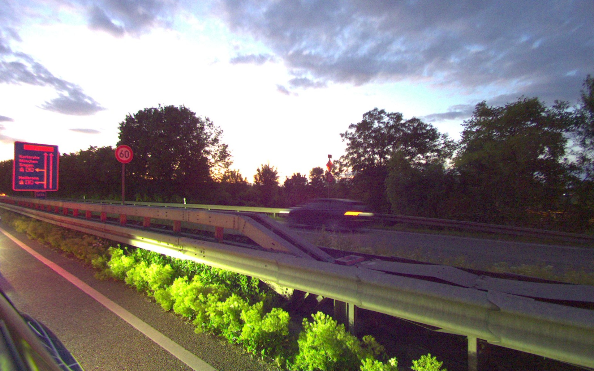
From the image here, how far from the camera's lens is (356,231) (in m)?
12.8

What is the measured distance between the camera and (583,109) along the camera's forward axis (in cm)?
1427

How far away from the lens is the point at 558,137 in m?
12.7

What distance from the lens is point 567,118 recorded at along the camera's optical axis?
13.2 meters

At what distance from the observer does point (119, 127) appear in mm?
38586

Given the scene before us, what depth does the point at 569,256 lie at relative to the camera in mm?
8274

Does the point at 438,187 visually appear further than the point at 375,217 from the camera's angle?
Yes

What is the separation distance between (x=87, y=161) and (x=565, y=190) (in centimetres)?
6406

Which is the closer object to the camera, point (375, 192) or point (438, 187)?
point (438, 187)

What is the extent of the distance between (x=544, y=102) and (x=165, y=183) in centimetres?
3540

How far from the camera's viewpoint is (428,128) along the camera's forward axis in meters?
34.9

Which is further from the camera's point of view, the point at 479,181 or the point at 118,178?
the point at 118,178

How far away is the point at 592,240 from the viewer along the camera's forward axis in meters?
10.6

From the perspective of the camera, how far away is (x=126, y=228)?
22.3 ft

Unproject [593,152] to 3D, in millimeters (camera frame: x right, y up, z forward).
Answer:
(13069, 1327, 13384)

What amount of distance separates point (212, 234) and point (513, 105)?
1480 centimetres

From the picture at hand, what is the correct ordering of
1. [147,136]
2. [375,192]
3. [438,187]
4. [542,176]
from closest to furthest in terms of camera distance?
[542,176] → [438,187] → [375,192] → [147,136]

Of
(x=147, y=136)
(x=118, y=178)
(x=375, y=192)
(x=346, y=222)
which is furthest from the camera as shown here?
(x=118, y=178)

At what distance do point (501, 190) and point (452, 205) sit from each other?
2.68 meters

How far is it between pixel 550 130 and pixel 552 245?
17.7 ft

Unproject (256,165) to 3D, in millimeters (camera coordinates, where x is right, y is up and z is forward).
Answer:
(-5137, 2555, 43456)

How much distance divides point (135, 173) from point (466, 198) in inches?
1429

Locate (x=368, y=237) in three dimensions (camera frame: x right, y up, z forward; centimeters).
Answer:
(297, -200, 1201)
